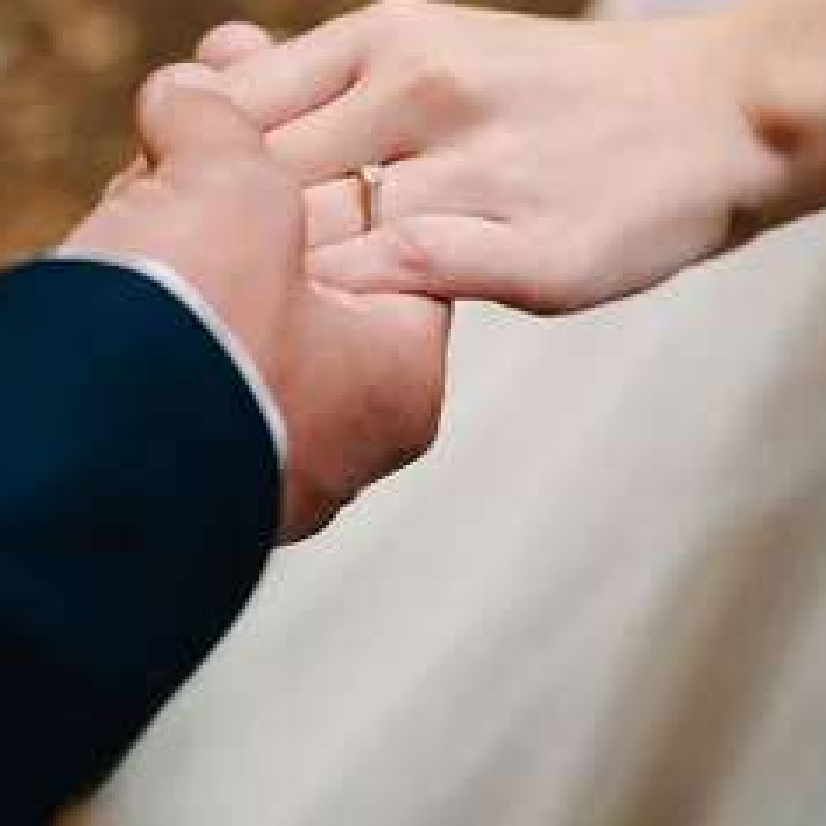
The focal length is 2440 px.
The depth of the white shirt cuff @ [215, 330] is 55.6 centimeters.
